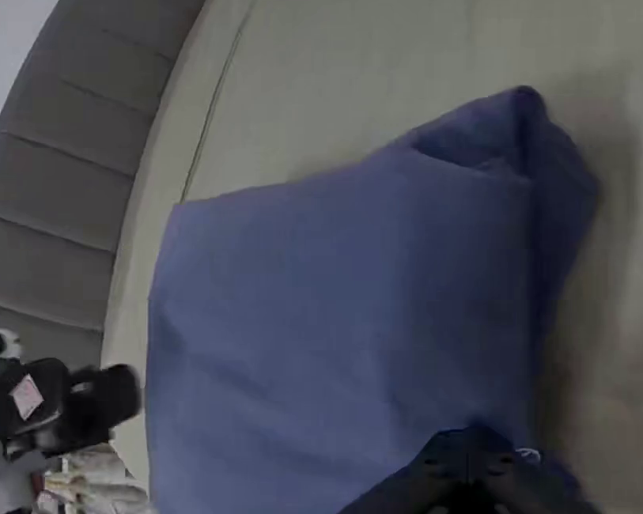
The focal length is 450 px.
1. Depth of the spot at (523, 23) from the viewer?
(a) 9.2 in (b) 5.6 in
(b)
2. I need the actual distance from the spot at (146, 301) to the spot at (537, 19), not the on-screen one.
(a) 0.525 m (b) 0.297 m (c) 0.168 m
(a)
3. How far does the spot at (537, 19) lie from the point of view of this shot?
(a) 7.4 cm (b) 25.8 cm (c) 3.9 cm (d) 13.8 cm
(d)
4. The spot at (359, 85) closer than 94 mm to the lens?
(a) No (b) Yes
(a)
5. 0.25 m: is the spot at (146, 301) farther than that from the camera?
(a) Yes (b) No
(a)
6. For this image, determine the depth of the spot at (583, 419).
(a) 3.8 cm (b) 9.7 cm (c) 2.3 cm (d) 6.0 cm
(b)
